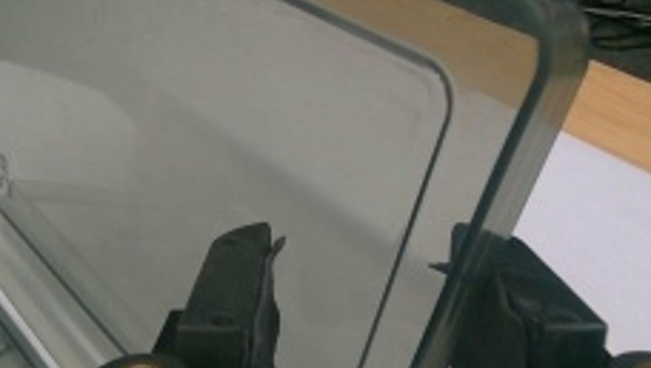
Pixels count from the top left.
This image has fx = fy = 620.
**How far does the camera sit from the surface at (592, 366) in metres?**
0.073 m

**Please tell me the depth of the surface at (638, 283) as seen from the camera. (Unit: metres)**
0.236 m

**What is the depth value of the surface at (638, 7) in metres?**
1.763 m

